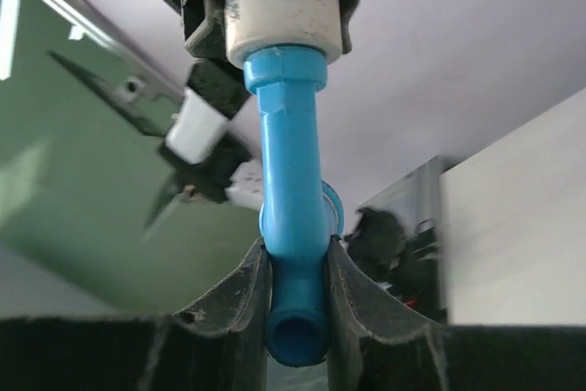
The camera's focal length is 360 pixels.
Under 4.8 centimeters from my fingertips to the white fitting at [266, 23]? no
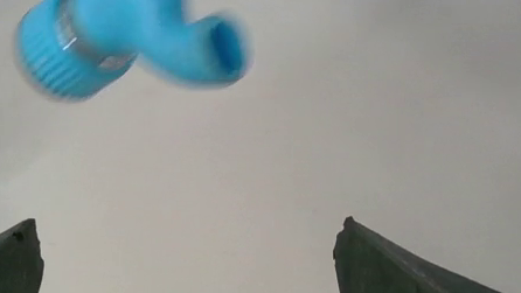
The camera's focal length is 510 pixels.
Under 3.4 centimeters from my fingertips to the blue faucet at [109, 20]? no
